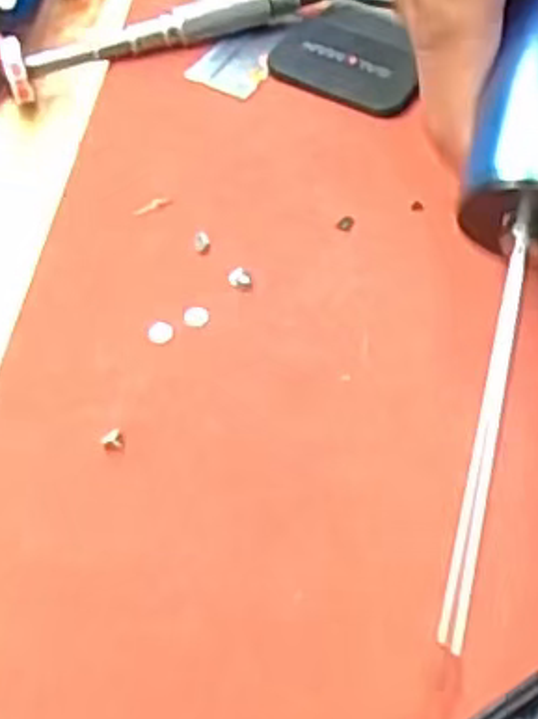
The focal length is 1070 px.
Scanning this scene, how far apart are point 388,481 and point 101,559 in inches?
2.13

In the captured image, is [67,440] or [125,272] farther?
[125,272]

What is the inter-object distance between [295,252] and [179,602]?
8.4 cm

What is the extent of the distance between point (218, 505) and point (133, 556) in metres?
0.02

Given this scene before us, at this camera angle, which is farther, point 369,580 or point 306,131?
point 306,131

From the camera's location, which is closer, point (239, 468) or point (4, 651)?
point (4, 651)

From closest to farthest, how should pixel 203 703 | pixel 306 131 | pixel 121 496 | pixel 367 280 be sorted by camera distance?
pixel 203 703, pixel 121 496, pixel 367 280, pixel 306 131

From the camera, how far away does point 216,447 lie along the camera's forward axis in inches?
8.49

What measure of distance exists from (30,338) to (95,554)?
0.165ft

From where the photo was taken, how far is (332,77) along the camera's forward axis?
27.6 centimetres

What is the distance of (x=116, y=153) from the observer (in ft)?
0.85

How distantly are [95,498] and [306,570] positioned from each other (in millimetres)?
41

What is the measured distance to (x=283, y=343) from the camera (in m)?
0.23

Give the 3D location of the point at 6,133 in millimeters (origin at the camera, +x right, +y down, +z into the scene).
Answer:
(-67, -59, 279)

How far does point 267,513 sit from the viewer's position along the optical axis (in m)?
0.21

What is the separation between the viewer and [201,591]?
19.9 centimetres

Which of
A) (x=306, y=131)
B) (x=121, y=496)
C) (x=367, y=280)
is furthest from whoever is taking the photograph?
(x=306, y=131)

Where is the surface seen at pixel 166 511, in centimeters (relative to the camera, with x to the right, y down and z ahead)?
(-1.8, 2.7, 20.8)

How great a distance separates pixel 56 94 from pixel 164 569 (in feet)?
0.46

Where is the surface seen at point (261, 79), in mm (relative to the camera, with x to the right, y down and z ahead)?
(-2, -74, 279)

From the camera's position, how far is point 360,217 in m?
0.25

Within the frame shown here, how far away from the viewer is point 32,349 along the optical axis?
0.746ft

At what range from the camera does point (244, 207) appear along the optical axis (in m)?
0.25
